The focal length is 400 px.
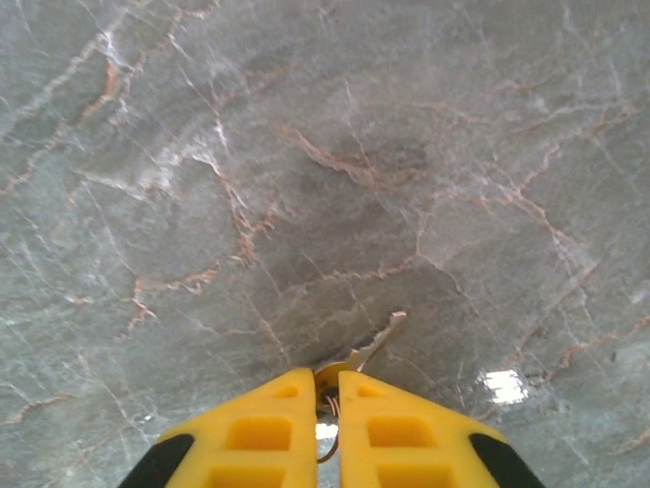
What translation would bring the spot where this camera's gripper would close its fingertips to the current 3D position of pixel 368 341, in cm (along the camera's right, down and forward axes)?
(0.9, -1.1, 0.1)

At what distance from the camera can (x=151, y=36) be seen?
8.8 centimetres

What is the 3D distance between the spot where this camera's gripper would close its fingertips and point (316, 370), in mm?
6

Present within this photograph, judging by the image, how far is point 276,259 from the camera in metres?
0.093

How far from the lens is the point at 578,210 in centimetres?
8.7

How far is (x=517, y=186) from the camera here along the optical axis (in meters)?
0.087

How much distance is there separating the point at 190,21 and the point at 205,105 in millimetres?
18

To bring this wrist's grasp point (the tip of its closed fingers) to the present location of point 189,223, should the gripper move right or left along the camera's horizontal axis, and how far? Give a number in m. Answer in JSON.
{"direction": "left", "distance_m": 0.033}

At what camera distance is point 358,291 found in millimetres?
93

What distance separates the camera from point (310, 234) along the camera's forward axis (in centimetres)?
9.2

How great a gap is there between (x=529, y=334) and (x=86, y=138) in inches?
4.45

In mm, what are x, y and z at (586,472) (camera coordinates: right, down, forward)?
(62, 56, 95)

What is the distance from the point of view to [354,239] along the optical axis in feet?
0.299

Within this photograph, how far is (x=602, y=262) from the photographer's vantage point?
0.088 metres

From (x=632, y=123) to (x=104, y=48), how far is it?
117 mm

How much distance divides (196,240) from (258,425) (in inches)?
1.75

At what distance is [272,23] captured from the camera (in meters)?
0.086

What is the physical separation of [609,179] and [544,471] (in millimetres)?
70

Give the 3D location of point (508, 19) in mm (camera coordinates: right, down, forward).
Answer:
(38, -46, 82)

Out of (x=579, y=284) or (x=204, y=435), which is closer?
(x=204, y=435)

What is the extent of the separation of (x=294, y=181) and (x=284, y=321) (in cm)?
3.3

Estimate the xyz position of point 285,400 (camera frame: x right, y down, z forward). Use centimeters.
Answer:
(-0.8, 3.1, 7.6)

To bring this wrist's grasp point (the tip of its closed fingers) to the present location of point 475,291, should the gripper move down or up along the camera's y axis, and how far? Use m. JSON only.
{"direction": "up", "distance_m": 0.024}
